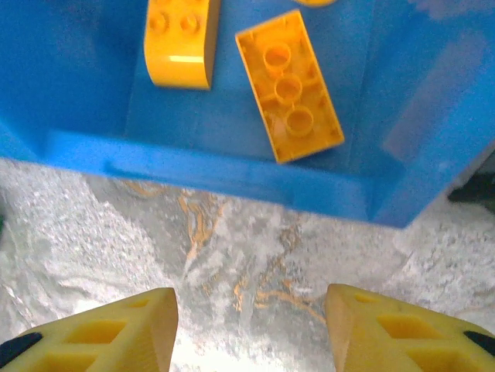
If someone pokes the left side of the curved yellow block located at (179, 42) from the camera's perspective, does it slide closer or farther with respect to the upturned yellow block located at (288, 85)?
closer
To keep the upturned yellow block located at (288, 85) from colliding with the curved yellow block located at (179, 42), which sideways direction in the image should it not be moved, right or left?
left
